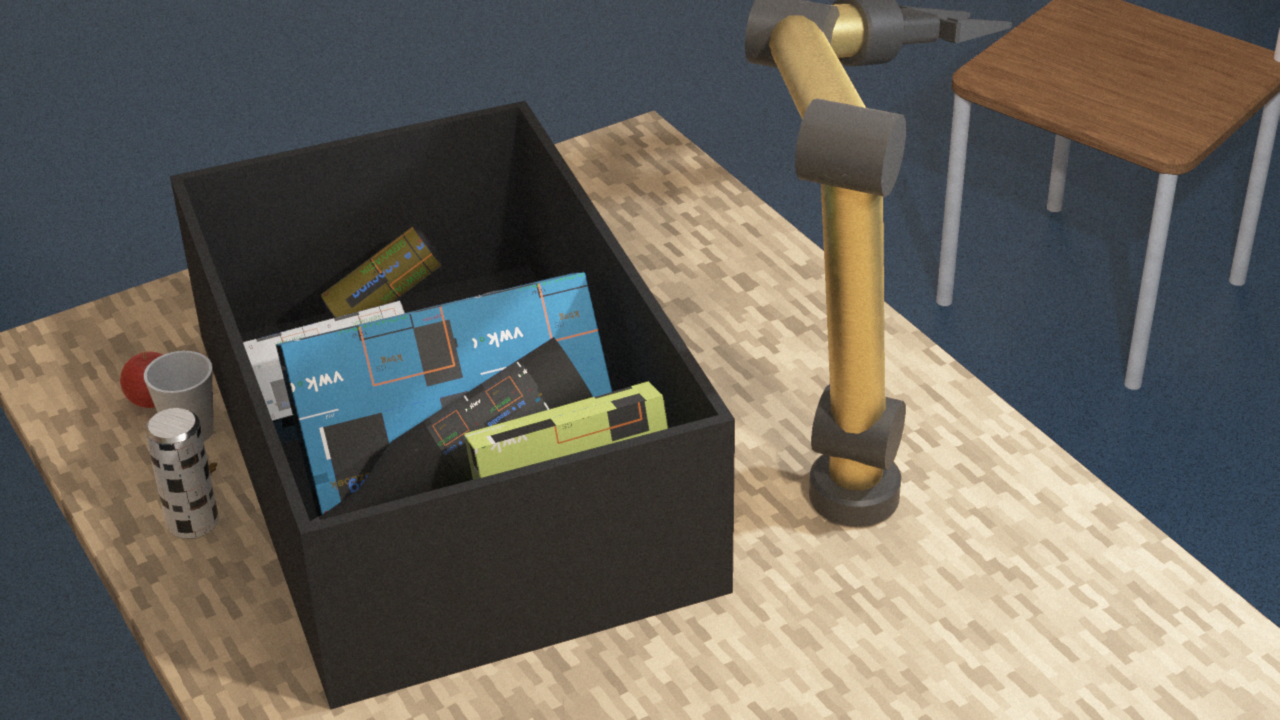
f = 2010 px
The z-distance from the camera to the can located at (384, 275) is 2.2 m.
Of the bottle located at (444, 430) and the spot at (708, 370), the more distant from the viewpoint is the spot at (708, 370).
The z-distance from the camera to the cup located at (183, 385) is 2.2 m.
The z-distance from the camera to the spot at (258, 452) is 1.9 m.
